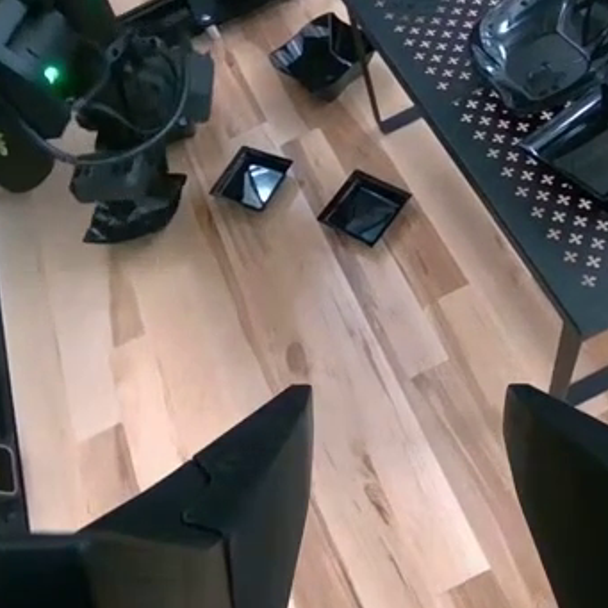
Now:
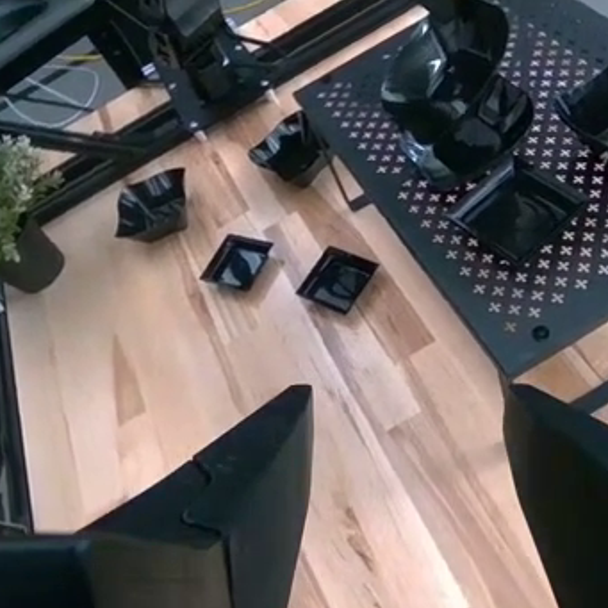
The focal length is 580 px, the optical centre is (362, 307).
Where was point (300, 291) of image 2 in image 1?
[321, 217]
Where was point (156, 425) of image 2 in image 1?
[155, 350]
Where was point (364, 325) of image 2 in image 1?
[391, 260]
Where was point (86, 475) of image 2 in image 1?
[77, 398]
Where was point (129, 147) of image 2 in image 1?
[132, 36]
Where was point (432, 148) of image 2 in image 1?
[507, 65]
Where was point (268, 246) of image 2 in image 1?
[286, 164]
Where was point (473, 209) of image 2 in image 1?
[553, 141]
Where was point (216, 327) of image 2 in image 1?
[225, 249]
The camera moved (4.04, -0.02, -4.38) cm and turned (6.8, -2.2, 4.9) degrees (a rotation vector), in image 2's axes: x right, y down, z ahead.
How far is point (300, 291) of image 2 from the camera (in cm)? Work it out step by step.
Same point in image 1: (321, 217)
Lens distortion: small
Corrected for the turn = (321, 217) rotated by (-6.8, 2.2, -4.9) degrees = (339, 289)
Shift in x = 339 − 300 = 39 px
Pixels from centre = 339 − 362 = -23 px
Depth = (focal length × move right − pixels from centre × move ahead) ÷ shift = (580 × 4.04 − (-23) × (-4.38)) ÷ 39 = (2343.2 − 100.74) ÷ 39 = 2242.46 ÷ 39 = 57.5 cm
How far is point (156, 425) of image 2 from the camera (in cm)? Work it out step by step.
Same point in image 1: (155, 350)
Lens distortion: small
Corrected for the turn = (155, 350) rotated by (-6.8, 2.2, -4.9) degrees = (184, 436)
Shift in x = 184 − 156 = 28 px
Pixels from centre = 184 − 362 = -178 px
Depth = (focal length × move right − pixels from centre × move ahead) ÷ shift = (580 × 4.04 − (-178) × (-4.38)) ÷ 28 = (2343.2 − 779.64) ÷ 28 = 1563.56 ÷ 28 = 55.8 cm
